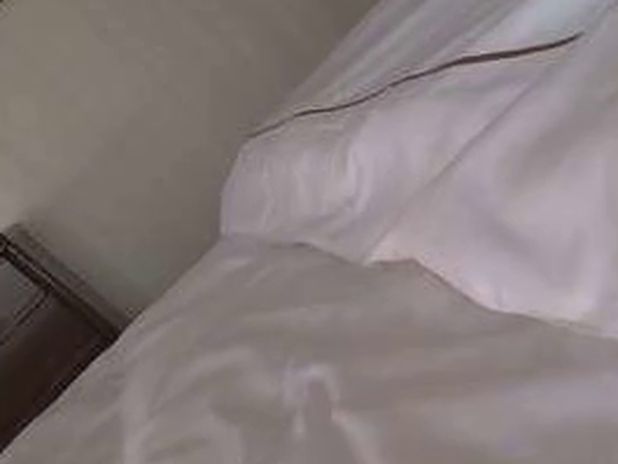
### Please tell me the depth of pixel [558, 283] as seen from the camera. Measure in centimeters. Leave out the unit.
41.7

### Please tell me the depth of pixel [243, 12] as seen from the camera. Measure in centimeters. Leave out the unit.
341.7

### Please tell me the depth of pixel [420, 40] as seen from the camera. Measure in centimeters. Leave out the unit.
80.3

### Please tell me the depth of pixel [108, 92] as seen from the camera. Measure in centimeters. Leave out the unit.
334.0

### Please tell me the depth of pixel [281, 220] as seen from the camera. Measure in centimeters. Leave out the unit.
113.0

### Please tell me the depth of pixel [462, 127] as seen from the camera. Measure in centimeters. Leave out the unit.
57.6

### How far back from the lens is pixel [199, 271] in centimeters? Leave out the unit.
139.6

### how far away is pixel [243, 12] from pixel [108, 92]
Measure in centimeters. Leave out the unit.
55.6

